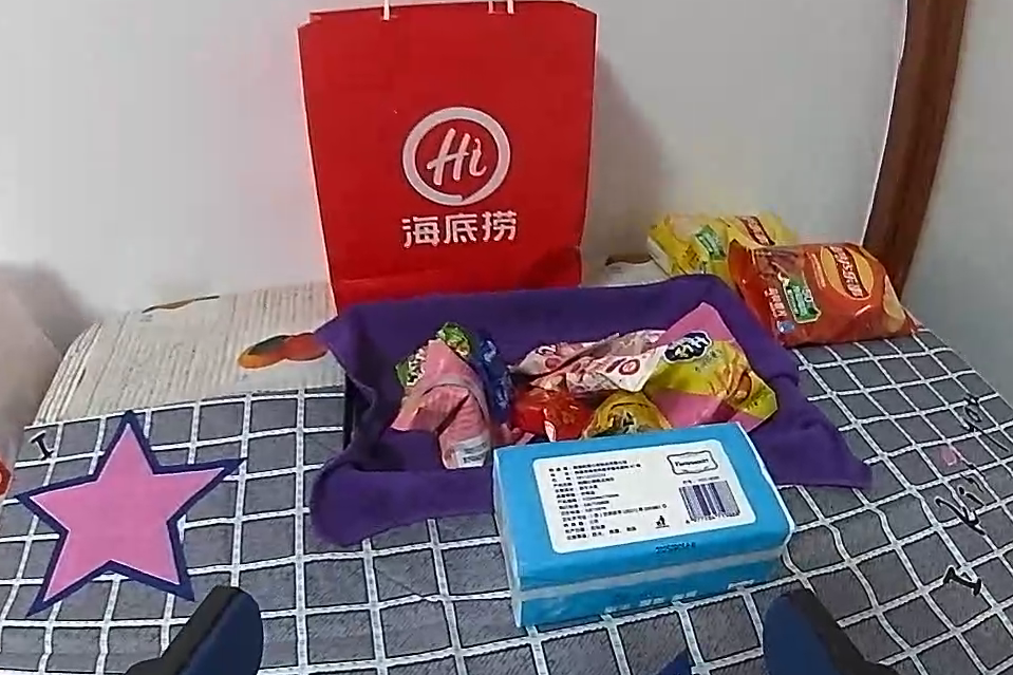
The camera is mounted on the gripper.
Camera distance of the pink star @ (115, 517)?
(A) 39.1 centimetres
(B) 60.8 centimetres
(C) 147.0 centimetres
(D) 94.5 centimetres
(A)
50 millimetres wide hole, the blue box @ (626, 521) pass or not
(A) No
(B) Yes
(A)
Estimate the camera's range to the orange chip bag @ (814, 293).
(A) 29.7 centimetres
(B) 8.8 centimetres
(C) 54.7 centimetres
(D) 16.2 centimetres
(C)
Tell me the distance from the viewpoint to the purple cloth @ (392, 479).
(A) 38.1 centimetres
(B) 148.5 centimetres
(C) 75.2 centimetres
(A)
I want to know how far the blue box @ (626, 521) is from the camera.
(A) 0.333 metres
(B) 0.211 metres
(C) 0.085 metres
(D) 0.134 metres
(A)
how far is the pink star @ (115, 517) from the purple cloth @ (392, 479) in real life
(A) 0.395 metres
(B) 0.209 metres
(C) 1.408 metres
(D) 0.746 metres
(B)
